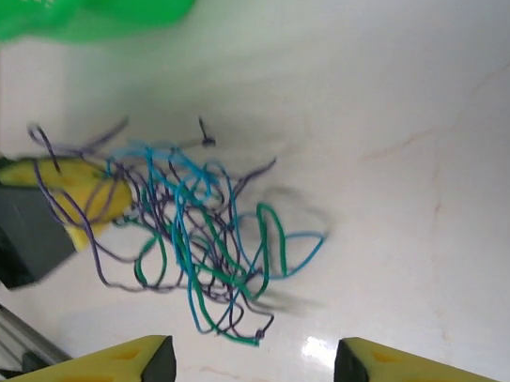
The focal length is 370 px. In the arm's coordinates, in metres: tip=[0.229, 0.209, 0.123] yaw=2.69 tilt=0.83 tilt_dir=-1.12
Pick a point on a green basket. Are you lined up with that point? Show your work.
Green basket: pixel (137, 16)
Going straight down, the gripper lands at: (404, 294)
Offset right in the picture ≈ -0.167 m
Offset up in the picture ≈ 0.178 m
Picture right, in the arm's axes = (cos(yaw), sin(yaw)) = (cos(2.69), sin(2.69)) = (-0.900, 0.436)
Picture up, in the arm's axes = (-sin(yaw), cos(yaw)) = (-0.436, -0.900)
Move = offset right · picture right + offset up · picture up = -0.167 · (-0.900, 0.436) + 0.178 · (-0.436, -0.900) = (0.073, -0.233) m
Goal = tip + move = (0.229, 0.209) + (0.073, -0.233) = (0.302, -0.024) m
Distance to move = √(0.073² + (-0.233)²) = 0.244 m
Lined up (within 0.02 m)? 0.244 ≥ 0.02, so no
